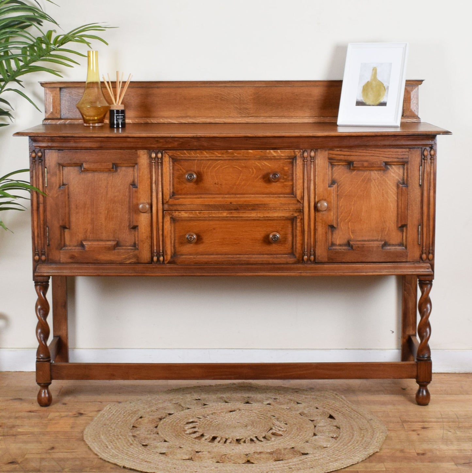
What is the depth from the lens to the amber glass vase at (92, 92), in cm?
269.3
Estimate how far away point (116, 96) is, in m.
2.69
